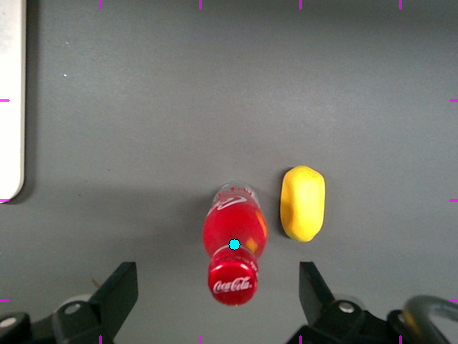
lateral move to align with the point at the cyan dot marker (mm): right by 11
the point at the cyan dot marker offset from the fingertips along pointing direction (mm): 11
